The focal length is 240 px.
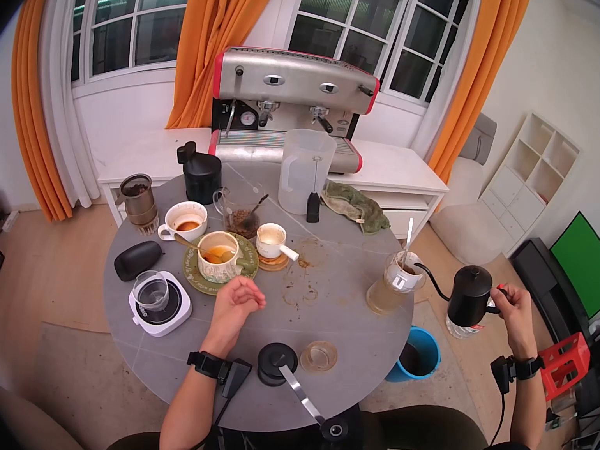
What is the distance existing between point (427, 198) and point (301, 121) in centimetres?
98.5

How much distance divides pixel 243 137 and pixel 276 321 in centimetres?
72.6

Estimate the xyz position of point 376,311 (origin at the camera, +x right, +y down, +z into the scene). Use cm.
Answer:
(16.8, 19.3, 48.6)

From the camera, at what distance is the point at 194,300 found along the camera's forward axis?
0.434m

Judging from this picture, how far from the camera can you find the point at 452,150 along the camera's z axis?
1.504m

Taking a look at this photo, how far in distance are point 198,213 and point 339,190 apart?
43.1 cm

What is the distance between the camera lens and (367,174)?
1168 millimetres

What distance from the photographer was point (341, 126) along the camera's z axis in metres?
1.040

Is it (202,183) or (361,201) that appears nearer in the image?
(202,183)

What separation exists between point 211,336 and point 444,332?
149.8 cm

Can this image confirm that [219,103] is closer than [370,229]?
No

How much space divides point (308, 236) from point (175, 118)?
3.240 feet

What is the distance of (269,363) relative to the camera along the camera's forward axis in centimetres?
28.0

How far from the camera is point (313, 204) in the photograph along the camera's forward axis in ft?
2.008

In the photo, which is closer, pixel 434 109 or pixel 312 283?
pixel 312 283

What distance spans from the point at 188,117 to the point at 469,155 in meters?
2.249

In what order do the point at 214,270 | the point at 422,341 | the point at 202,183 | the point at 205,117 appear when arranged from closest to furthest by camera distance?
the point at 214,270 < the point at 202,183 < the point at 422,341 < the point at 205,117

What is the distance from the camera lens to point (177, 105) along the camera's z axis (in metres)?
0.982

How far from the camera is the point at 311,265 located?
1.830 ft

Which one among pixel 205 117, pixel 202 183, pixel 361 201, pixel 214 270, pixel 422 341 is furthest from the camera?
pixel 205 117

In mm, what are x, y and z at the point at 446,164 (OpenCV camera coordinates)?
(1137, -474, 1579)

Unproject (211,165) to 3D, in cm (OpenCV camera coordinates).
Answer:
(-24.0, -16.0, 60.7)

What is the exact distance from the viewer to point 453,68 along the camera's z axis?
1170mm
